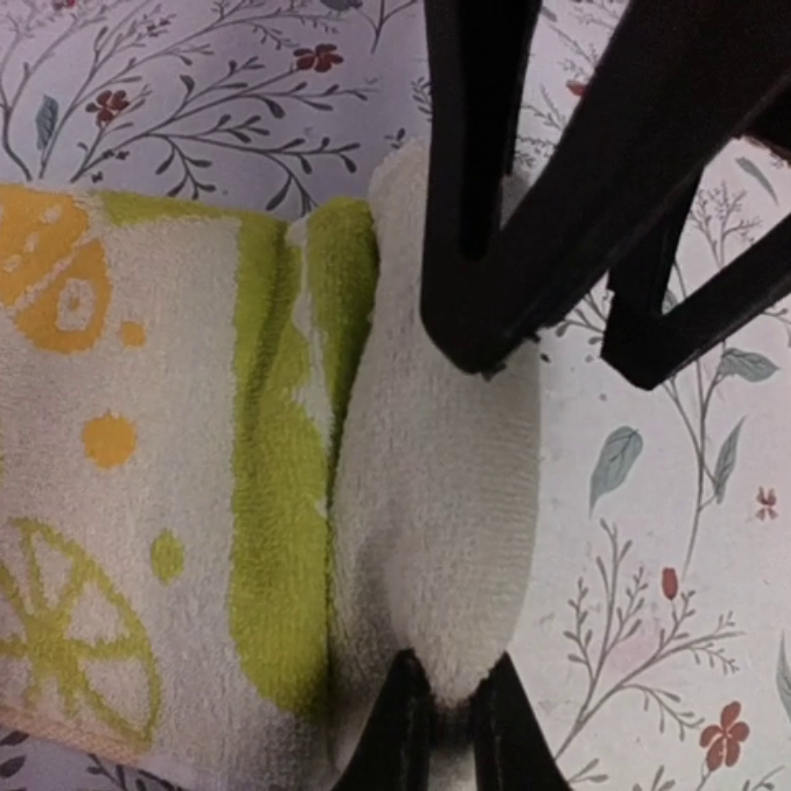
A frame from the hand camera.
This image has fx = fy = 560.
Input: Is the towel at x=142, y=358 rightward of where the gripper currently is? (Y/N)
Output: N
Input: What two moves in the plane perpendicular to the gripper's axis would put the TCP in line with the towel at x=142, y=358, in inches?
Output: You'd move 2.5 inches to the left and 1.9 inches up.
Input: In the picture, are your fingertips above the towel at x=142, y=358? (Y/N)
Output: N.
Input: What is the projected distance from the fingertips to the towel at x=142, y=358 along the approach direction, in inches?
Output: About 1.3 inches, forward only.
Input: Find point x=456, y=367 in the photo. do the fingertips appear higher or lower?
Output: In the photo, the fingertips appear lower than point x=456, y=367.
